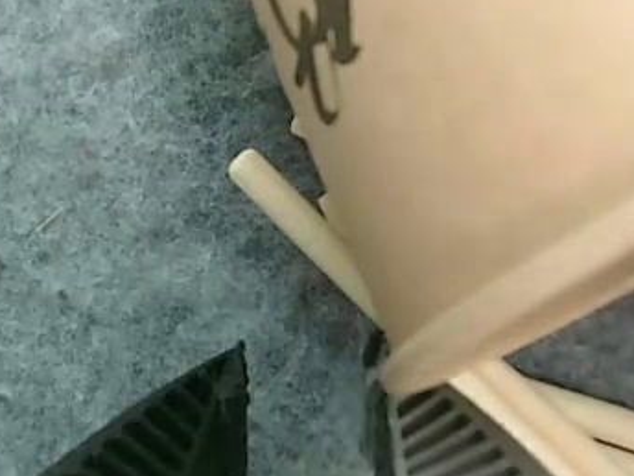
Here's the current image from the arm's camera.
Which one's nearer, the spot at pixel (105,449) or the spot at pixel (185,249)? The spot at pixel (105,449)
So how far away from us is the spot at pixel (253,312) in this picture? 13.5 centimeters
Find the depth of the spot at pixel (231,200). 13.7 centimeters
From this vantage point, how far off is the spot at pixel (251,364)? 13.5 centimeters
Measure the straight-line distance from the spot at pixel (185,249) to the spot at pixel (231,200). 1.1 centimeters
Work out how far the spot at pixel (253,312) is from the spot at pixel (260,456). 2.3 centimeters
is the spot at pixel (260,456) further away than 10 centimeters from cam Yes
